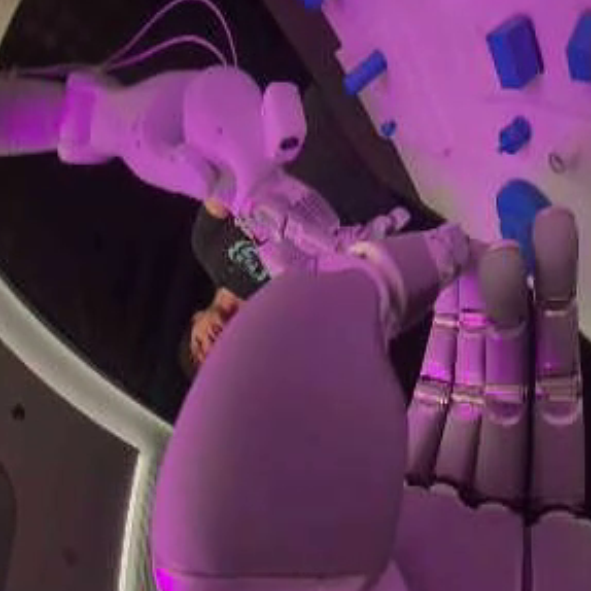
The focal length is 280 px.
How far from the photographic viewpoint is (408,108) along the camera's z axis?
20.4cm

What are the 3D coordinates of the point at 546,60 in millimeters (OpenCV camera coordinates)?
(91, -79, 64)

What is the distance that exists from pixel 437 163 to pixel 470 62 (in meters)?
0.11

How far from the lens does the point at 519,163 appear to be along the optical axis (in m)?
0.11

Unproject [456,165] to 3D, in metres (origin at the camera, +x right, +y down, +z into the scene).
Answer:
(0.120, -0.085, 0.184)

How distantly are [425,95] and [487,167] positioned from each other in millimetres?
65

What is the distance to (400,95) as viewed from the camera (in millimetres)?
206

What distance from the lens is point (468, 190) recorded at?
186mm

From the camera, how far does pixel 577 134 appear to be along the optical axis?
0.221ft

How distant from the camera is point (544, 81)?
70 mm

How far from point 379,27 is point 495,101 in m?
0.12

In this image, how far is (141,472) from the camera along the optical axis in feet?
4.76

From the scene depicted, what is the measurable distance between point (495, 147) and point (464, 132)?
28 millimetres

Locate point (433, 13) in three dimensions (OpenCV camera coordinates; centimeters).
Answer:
(6.6, -13.0, 11.3)

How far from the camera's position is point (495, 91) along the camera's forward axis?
0.10 m

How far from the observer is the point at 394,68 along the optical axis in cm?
18.9

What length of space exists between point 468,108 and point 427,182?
140 mm

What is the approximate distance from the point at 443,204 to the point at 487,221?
3.14 inches
